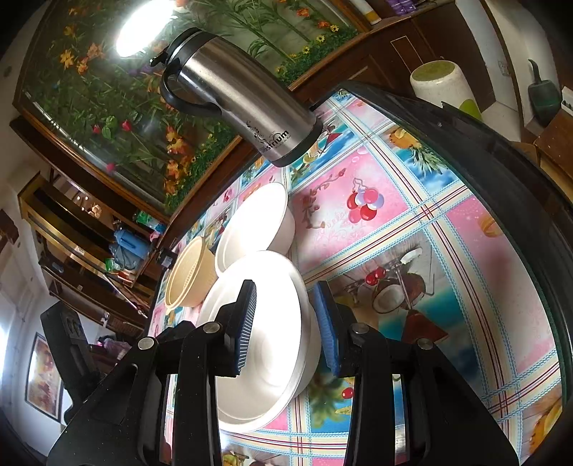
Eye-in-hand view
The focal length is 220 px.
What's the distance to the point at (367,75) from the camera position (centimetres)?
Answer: 86.5 cm
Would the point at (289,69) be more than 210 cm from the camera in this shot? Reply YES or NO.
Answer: NO
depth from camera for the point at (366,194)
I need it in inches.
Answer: 8.0 in
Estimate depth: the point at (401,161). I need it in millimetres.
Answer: 188 mm
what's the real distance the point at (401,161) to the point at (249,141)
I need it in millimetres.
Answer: 259 mm
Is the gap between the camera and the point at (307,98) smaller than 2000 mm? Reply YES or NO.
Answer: YES
